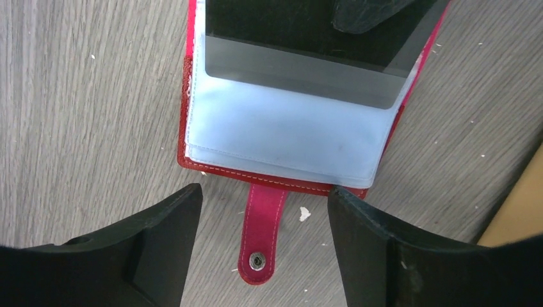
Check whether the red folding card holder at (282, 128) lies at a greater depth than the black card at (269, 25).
Yes
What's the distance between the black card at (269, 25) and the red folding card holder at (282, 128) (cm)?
Somewhere around 4.4 centimeters.
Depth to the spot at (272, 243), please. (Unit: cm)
Its depth is about 15.3 centimeters.
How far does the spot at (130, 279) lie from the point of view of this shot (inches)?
2.9 inches, roughly.
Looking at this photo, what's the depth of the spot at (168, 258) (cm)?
Looks like 10.2 centimeters.
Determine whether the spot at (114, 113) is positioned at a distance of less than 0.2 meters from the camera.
Yes
